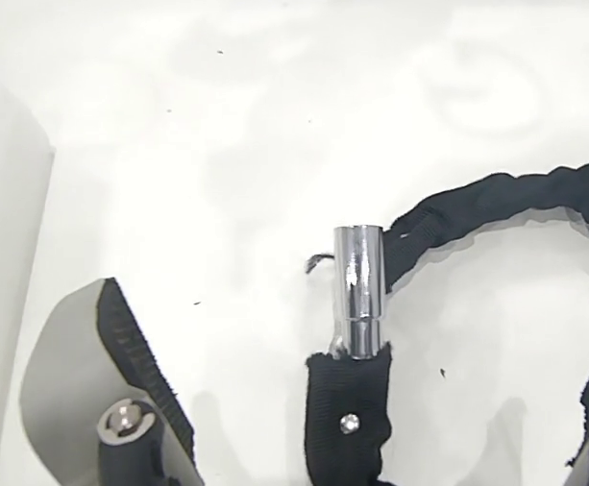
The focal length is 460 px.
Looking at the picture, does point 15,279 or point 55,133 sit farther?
point 55,133

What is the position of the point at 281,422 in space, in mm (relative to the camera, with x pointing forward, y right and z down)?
(177, -6, 70)

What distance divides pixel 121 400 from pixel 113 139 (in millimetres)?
219

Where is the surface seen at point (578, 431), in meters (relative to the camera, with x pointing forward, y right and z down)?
(0.157, 0.110, 0.073)

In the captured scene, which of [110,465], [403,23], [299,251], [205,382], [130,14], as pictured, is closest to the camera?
[110,465]

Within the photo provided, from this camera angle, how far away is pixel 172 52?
31.7 centimetres

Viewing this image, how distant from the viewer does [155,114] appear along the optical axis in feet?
0.94

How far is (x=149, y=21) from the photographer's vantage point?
33.8cm

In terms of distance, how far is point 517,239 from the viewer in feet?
0.69

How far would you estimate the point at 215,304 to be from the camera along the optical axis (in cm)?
21.1

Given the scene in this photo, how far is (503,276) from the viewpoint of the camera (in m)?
0.20

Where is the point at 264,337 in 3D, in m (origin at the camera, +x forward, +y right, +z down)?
(0.198, -0.013, 0.040)

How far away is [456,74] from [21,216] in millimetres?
246

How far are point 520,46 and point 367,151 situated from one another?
0.14 metres

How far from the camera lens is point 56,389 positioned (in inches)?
3.41

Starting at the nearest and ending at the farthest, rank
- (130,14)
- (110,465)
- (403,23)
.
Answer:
(110,465)
(403,23)
(130,14)

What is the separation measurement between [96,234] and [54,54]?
0.509ft

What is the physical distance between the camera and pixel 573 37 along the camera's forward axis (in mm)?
289

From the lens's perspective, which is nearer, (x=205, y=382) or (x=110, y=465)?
(x=110, y=465)

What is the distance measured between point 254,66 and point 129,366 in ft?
0.80

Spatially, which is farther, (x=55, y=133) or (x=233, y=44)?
(x=233, y=44)

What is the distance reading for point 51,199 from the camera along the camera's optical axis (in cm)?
25.9

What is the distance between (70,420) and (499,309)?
16.7 centimetres
